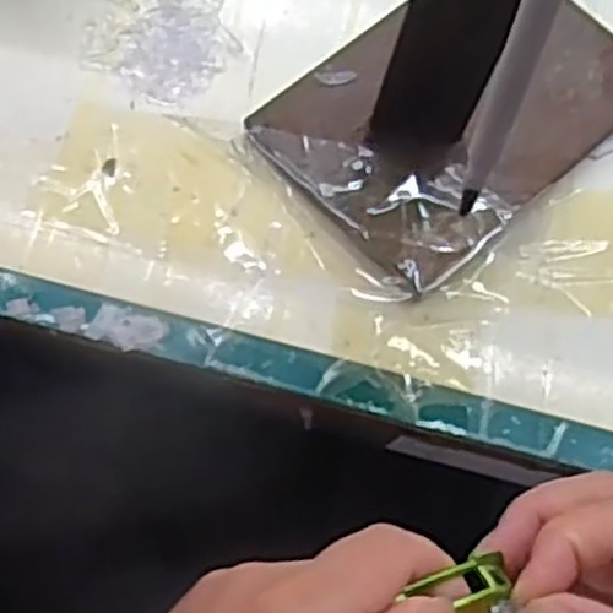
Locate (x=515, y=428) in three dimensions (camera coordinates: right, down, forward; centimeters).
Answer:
(7.5, 4.4, 33.8)

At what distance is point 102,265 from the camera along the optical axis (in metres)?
0.34

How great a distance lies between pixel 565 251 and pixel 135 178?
0.17m

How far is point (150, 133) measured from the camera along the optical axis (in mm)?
366

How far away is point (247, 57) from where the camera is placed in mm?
383

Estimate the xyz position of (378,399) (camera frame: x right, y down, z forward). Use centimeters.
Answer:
(2.6, 3.4, 33.7)

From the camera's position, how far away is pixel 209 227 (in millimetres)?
356

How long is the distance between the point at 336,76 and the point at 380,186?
0.172 ft

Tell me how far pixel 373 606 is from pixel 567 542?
5.9cm

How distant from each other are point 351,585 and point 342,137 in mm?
194

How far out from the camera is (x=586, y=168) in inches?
15.02

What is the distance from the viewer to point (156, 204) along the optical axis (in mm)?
357

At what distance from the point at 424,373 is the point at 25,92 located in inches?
7.77

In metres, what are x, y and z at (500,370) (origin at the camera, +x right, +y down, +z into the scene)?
(0.071, 0.024, 0.344)

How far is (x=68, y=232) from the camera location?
0.35 metres

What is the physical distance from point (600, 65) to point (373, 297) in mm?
146

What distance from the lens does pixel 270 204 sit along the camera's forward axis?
36.0 cm

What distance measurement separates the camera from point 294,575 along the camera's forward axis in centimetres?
21.9
